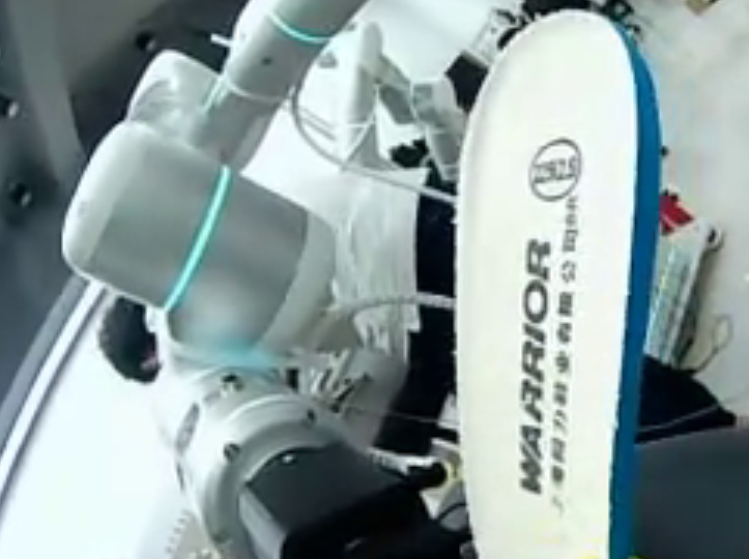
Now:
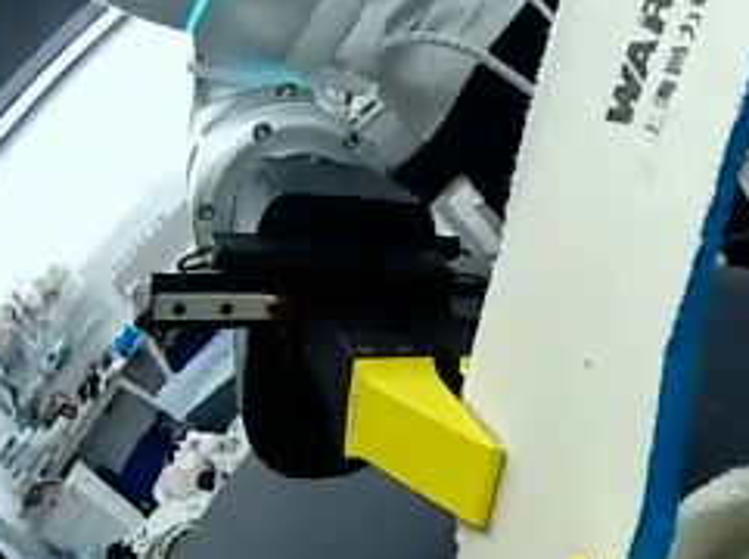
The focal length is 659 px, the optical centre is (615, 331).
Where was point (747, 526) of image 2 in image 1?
out of view
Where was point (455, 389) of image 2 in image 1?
out of view
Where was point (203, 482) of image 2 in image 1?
out of view
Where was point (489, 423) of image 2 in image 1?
out of view
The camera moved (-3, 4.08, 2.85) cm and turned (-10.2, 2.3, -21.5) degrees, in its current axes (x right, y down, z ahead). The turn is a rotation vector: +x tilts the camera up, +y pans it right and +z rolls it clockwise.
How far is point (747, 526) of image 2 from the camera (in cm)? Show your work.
Match in image 1: out of view, so can't triangulate
Depth ~ 19.9 cm
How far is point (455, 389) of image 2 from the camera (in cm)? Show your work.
Match in image 1: out of view, so can't triangulate
Depth ~ 15.4 cm
